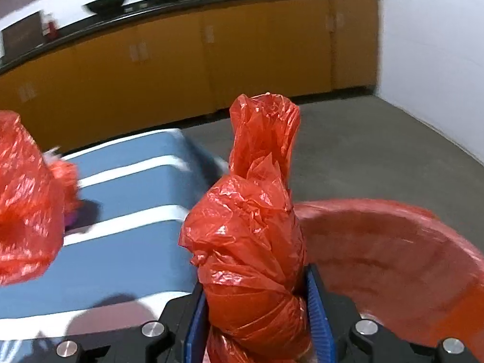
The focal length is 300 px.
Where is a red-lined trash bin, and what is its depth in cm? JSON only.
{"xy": [443, 271], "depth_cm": 26.4}
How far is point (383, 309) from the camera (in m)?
0.343
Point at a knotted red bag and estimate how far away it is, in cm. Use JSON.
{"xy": [252, 252], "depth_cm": 9.7}
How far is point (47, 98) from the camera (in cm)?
133.5
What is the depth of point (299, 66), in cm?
167.0
